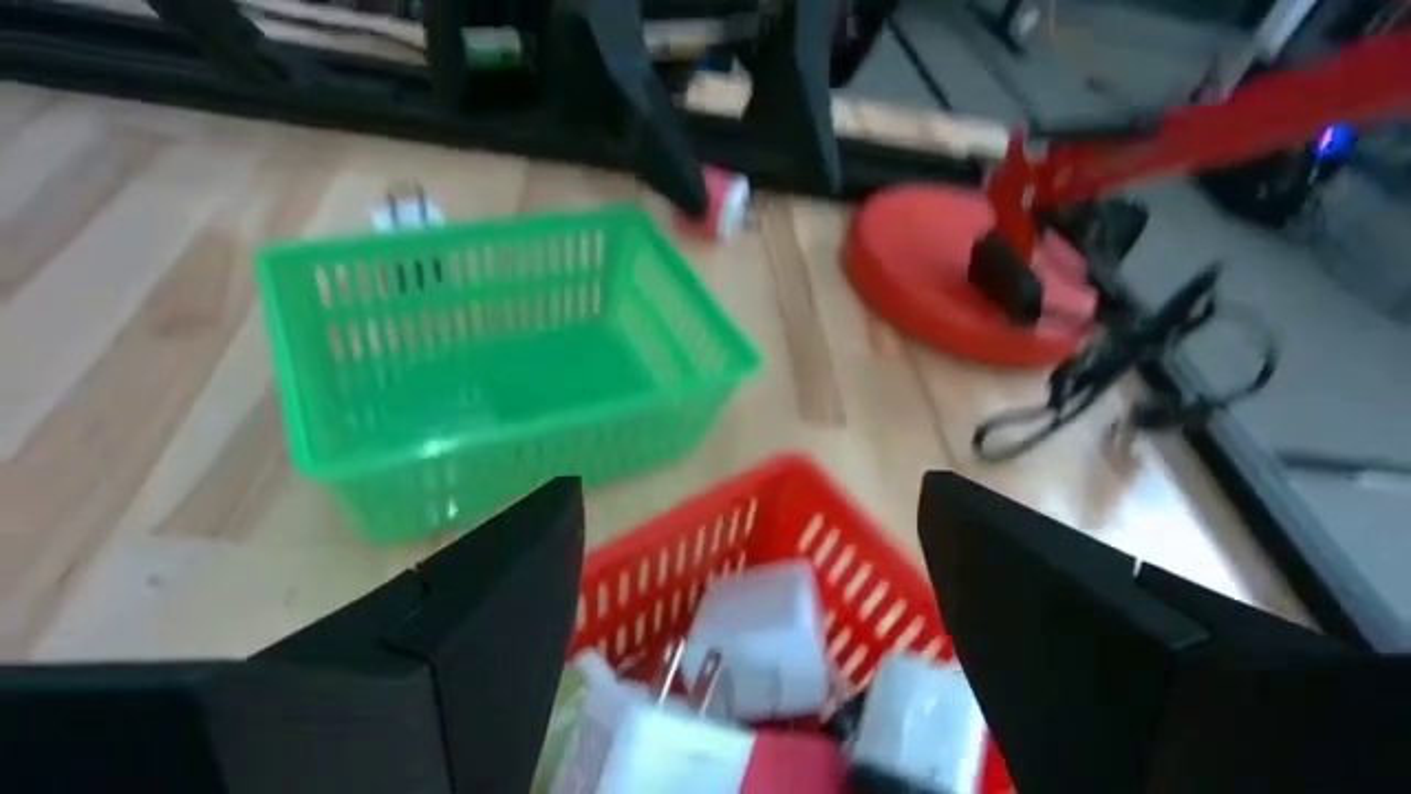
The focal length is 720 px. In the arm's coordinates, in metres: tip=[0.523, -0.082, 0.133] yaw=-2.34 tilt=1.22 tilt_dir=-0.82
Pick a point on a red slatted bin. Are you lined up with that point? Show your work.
Red slatted bin: pixel (777, 514)
Where the gripper would land, going straight down: (698, 743)
Gap right in the image ~ 0.027 m
Gap up in the image ~ 0.083 m
Image right, in the arm's axes = (cos(yaw), sin(yaw)) = (cos(-2.34), sin(-2.34)) = (-0.696, -0.718)
Image up, in the arm's axes = (-sin(yaw), cos(yaw)) = (0.718, -0.696)
Move = gap right * image right + gap up * image up = 0.027 * (-0.696, -0.718) + 0.083 * (0.718, -0.696) = (0.041, -0.077) m
New position = tip + move = (0.523, -0.082) + (0.041, -0.077) = (0.564, -0.159) m
Length of the move = sqrt(0.041**2 + (-0.077)**2) = 0.087 m
Lined up (within 0.02 m)? 0.087 >= 0.02, so no
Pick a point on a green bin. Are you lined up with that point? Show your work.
Green bin: pixel (512, 351)
Where the gripper would land, going straight down: (698, 743)
Gap right in the image ~ -0.080 m
Gap up in the image ~ 0.179 m
Image right, in the arm's axes = (cos(yaw), sin(yaw)) = (cos(-2.34), sin(-2.34)) = (-0.696, -0.718)
Image up, in the arm's axes = (-sin(yaw), cos(yaw)) = (0.718, -0.696)
Move = gap right * image right + gap up * image up = -0.080 * (-0.696, -0.718) + 0.179 * (0.718, -0.696) = (0.184, -0.067) m
New position = tip + move = (0.523, -0.082) + (0.184, -0.067) = (0.707, -0.149) m
Length of the move = sqrt(0.184**2 + (-0.067)**2) = 0.196 m
Lined up (within 0.02 m)? 0.196 >= 0.02, so no
